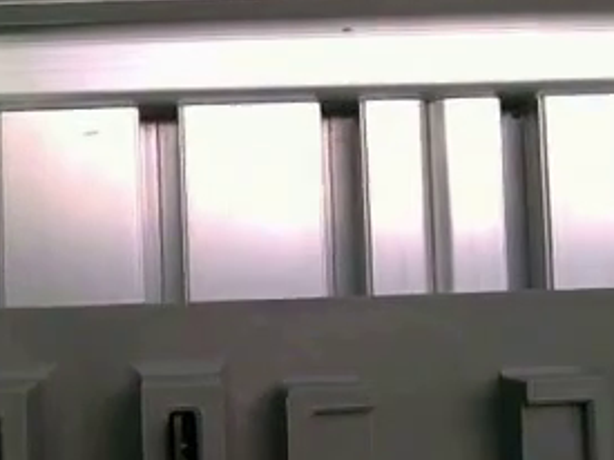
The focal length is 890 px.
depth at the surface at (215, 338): 7.2 inches
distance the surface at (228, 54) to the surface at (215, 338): 2.4 inches
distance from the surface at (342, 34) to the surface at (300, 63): 0.5 inches
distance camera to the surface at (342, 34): 7.9 inches
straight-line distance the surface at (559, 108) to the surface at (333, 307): 2.7 inches
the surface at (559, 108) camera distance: 8.3 inches
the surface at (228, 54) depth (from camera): 7.7 inches
